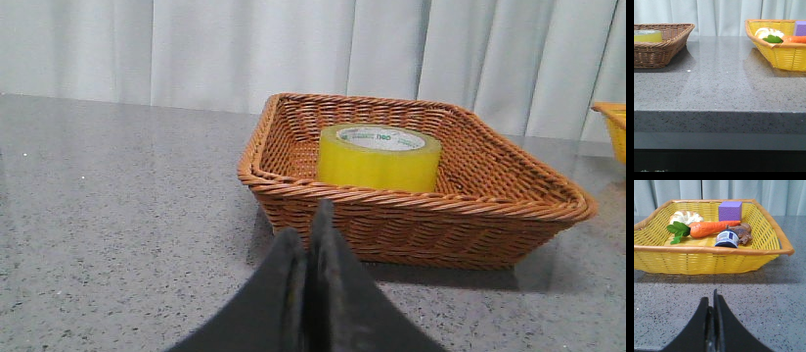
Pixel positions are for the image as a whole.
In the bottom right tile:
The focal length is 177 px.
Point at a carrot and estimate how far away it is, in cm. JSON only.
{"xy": [712, 228], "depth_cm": 45.7}
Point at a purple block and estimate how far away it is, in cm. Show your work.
Location: (730, 211)
Edge pixels: (718, 211), (741, 211)
Size in the image = 741 - 718 = 23 px
True size ~ 6.4 cm
Depth = focal length * true size / size in the image = 177 * 6.4 / 23 = 49.3 cm
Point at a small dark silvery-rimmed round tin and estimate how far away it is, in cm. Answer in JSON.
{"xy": [727, 238], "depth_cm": 31.9}
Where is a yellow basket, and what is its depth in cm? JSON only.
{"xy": [696, 260], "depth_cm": 26.4}
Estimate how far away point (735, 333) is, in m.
0.072
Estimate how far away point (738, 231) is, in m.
0.415
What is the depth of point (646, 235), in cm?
39.6
